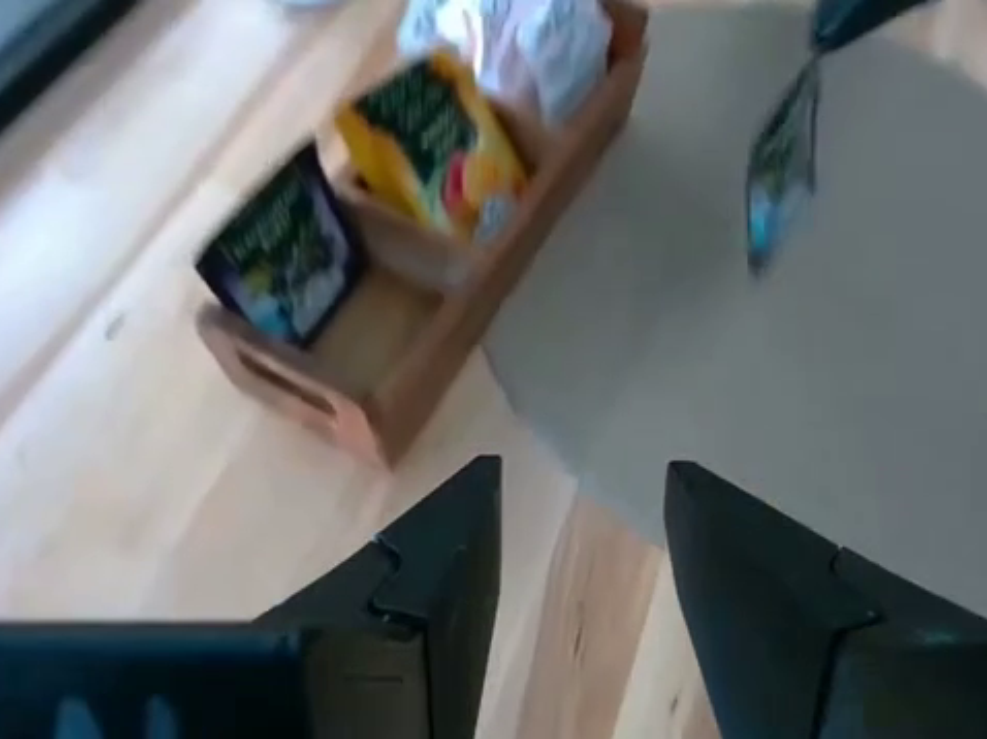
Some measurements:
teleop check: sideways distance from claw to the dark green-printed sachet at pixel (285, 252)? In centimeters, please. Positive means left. 10.5
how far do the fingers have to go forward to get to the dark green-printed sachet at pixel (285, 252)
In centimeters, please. 15.4
